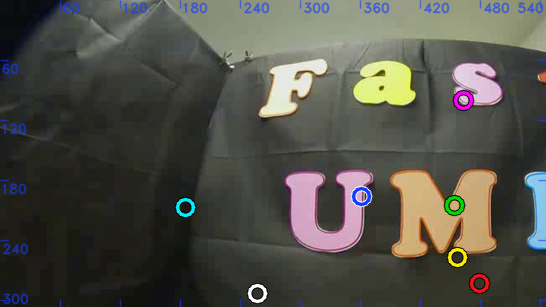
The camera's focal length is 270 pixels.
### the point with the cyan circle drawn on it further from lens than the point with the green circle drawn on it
yes

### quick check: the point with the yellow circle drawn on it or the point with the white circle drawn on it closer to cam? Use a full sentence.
Of the point with the yellow circle drawn on it and the point with the white circle drawn on it, nearest the camera position is the point with the yellow circle drawn on it.

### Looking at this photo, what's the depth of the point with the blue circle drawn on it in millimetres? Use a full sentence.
From the viewpoint of this photo, the point with the blue circle drawn on it is 797 millimeters away.

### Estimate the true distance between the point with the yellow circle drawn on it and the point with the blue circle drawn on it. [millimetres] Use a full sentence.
Measured point to point, the point with the yellow circle drawn on it and the point with the blue circle drawn on it are 377 millimeters apart.

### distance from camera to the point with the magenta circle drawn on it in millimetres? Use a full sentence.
From the viewpoint of this photo, the point with the magenta circle drawn on it is 741 millimeters away.

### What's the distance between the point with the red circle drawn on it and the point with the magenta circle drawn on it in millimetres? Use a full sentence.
A string stretched from the point with the red circle drawn on it to the point with the magenta circle drawn on it would measure 712 millimeters.

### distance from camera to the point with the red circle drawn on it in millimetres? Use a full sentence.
The distance from the camera to the point with the red circle drawn on it comes out to 508 millimeters.

